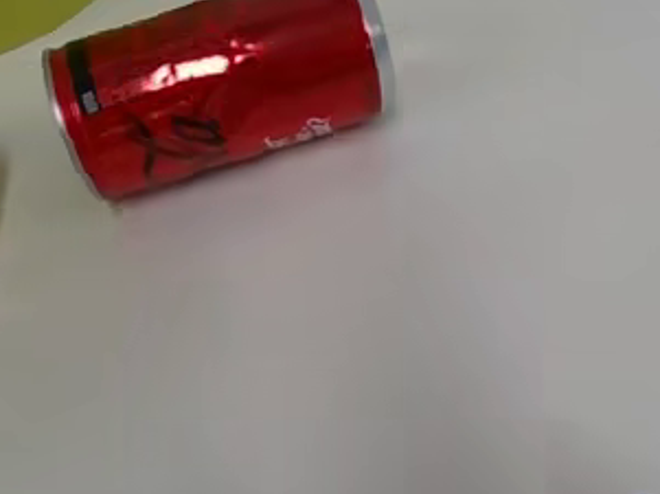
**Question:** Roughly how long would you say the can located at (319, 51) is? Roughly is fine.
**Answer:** approximately 10 centimetres

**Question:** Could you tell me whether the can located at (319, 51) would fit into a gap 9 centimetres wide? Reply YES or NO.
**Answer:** YES

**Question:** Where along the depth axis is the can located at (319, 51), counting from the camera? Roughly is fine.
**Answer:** approximately 27 centimetres

